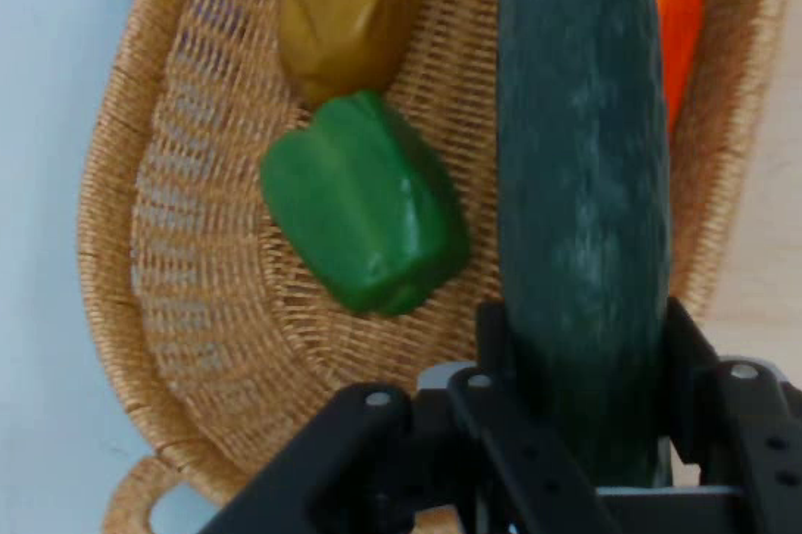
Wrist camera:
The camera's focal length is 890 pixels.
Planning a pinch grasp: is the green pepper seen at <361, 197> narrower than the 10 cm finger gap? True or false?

true

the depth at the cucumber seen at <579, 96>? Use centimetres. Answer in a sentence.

Relative to the camera, the cucumber seen at <579, 96> sits at a depth of 16.1 cm.

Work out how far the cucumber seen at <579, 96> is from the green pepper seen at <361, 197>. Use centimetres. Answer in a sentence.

The direct distance between the cucumber seen at <579, 96> and the green pepper seen at <361, 197> works out to 18.0 cm.

